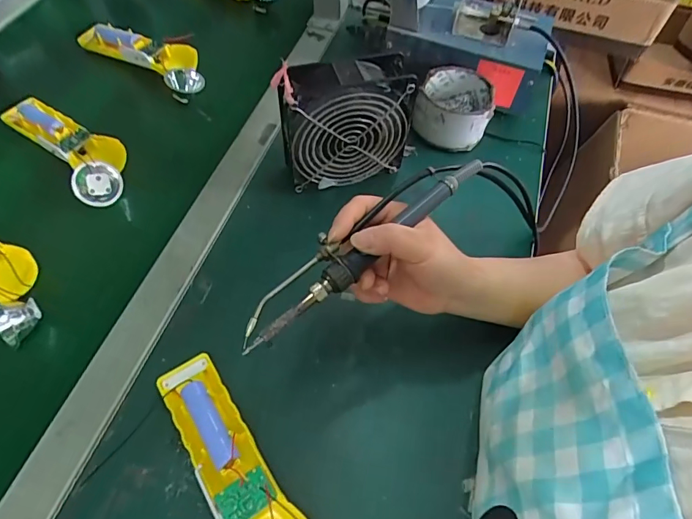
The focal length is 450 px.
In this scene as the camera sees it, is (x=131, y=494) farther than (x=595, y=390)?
Yes

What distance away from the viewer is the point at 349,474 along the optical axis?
33.5cm

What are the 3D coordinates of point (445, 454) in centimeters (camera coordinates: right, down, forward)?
(7.7, 15.1, 34.5)

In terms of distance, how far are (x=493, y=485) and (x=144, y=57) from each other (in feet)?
1.88

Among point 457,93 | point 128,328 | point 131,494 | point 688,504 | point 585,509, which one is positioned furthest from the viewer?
point 457,93

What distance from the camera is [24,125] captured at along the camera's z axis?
0.49 meters

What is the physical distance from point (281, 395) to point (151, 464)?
0.348 feet

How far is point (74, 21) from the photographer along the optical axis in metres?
0.75

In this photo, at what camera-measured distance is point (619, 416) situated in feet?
0.70

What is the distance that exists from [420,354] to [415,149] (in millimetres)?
243

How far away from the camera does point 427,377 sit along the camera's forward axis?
0.38 metres

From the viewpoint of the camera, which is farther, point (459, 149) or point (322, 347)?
point (459, 149)

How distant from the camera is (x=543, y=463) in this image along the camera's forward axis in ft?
0.79

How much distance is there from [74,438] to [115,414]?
0.03 metres

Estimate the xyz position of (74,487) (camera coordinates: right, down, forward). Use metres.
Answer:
(-0.195, 0.163, 0.319)

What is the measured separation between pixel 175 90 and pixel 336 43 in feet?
0.72

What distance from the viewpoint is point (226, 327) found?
1.304 ft

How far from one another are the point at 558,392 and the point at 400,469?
0.468 feet

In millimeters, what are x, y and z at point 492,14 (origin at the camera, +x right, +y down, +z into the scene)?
(171, -286, 520)

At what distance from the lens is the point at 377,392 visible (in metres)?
0.37

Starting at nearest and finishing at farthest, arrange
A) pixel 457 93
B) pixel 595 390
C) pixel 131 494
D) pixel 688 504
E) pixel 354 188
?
pixel 688 504
pixel 595 390
pixel 131 494
pixel 354 188
pixel 457 93

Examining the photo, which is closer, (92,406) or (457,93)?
(92,406)

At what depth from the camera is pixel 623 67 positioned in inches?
35.29
